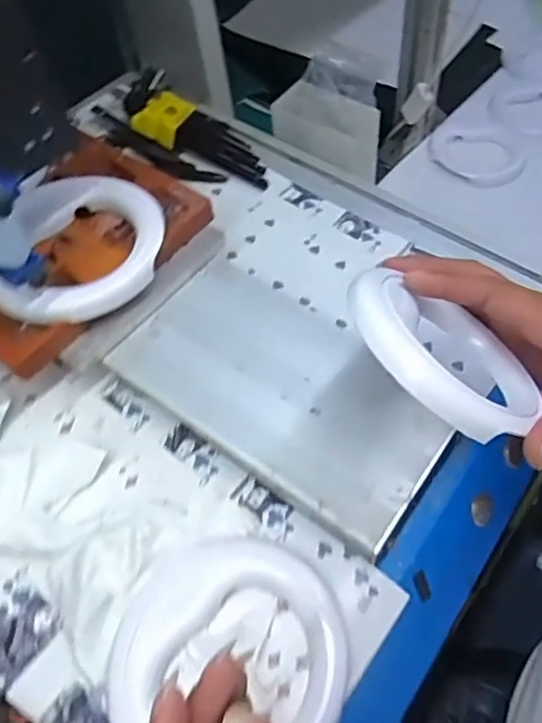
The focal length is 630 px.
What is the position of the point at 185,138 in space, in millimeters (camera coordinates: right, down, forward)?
(-80, -218, 612)

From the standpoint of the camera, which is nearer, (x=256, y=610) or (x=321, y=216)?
(x=256, y=610)

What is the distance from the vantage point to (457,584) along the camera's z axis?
42.8cm

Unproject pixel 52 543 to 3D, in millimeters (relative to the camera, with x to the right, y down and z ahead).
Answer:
(-130, 109, 423)

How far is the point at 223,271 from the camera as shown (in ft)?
1.68

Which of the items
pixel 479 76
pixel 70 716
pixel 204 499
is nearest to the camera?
pixel 70 716

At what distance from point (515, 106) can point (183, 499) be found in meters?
0.77

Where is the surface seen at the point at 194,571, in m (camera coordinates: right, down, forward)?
(-0.043, 0.124, 0.404)

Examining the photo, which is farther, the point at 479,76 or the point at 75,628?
the point at 479,76

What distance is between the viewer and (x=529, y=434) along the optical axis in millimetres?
299

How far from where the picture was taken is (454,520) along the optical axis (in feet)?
1.44

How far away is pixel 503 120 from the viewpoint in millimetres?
859

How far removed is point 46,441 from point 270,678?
217 mm

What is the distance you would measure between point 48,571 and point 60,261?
21.6 cm

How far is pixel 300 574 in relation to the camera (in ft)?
1.33

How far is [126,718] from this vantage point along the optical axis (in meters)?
0.37

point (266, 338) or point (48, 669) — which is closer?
point (48, 669)

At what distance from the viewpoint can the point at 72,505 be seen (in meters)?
0.45

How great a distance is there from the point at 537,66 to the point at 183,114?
616 millimetres

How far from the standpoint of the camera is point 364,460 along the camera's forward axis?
0.41 metres

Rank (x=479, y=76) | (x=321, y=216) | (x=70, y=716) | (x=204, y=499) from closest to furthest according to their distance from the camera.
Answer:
1. (x=70, y=716)
2. (x=204, y=499)
3. (x=321, y=216)
4. (x=479, y=76)

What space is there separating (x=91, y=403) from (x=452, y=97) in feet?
2.55
